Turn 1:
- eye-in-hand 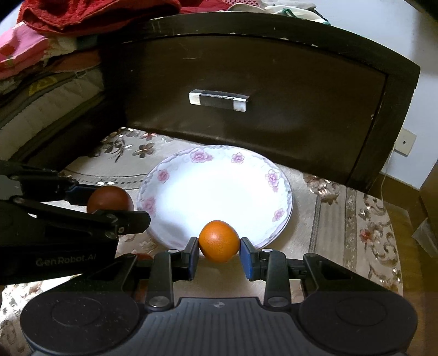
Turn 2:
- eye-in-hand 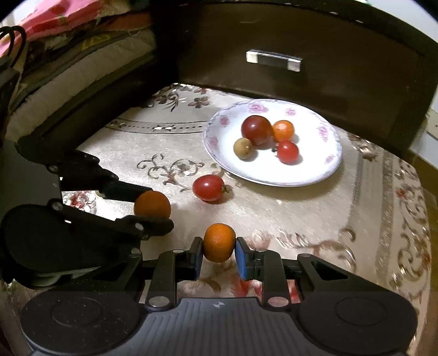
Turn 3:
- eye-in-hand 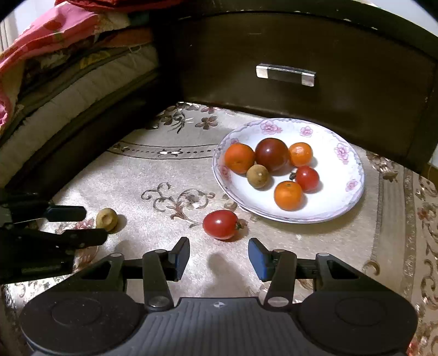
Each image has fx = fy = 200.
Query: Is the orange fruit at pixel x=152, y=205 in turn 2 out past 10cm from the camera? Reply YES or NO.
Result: YES
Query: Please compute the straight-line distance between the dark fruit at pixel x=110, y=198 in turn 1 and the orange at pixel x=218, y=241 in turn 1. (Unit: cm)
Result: 9.1
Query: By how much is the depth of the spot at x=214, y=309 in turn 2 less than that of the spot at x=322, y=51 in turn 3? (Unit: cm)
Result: 14.7
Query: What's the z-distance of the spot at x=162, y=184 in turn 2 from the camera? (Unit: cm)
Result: 24.3
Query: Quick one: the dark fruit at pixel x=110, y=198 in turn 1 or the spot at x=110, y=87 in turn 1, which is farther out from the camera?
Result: spot at x=110, y=87 in turn 1
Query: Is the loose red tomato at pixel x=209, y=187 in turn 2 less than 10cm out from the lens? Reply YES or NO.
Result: NO
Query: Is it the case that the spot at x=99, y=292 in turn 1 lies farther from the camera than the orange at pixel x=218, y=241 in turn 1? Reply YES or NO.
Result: NO
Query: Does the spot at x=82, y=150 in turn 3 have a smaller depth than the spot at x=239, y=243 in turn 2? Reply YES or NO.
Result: NO
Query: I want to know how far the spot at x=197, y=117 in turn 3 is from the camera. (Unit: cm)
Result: 36.2
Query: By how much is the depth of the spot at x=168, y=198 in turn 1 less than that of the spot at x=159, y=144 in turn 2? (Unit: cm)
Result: 3.8
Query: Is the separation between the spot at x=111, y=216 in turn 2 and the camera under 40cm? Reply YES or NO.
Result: YES
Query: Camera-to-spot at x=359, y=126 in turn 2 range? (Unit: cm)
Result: 26.8
